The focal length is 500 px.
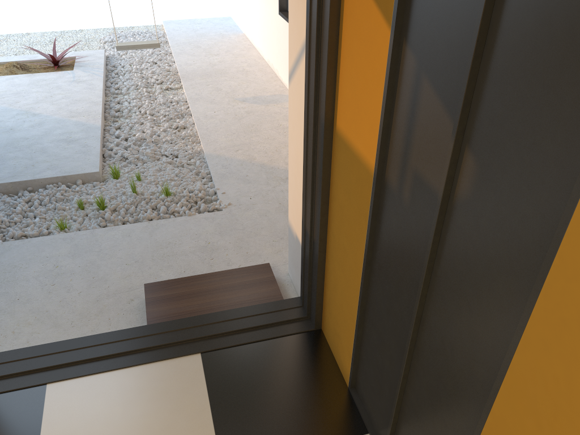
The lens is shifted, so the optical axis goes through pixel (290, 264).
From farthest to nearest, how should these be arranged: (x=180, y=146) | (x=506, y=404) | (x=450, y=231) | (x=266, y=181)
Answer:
(x=180, y=146), (x=266, y=181), (x=450, y=231), (x=506, y=404)

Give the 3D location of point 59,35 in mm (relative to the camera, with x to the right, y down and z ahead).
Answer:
(-3356, -3327, 7271)

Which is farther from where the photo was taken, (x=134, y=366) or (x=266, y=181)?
(x=266, y=181)

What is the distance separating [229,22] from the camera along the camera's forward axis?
7.68 m

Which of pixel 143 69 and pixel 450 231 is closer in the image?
pixel 450 231

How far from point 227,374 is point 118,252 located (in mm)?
1332

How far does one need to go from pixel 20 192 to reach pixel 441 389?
3.49 m

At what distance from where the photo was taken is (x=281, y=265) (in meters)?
3.01

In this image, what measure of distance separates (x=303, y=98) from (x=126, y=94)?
397 cm

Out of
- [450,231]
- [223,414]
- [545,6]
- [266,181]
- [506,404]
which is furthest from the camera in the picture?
[266,181]

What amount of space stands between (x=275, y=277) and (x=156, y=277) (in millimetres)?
695

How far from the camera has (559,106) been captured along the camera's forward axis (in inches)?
31.6

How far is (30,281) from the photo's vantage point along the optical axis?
114 inches

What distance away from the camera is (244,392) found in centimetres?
213

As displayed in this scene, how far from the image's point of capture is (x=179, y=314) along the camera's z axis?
2.54m

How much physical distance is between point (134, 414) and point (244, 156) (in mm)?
2605

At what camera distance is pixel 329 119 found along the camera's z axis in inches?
69.4

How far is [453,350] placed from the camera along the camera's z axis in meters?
1.26

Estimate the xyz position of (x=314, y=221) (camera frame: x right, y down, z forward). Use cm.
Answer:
(10, -18, 209)

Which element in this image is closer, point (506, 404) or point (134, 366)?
point (506, 404)

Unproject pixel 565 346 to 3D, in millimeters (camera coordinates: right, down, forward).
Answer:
(468, 139, 849)

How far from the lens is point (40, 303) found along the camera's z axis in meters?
2.75

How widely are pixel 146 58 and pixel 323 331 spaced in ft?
17.4
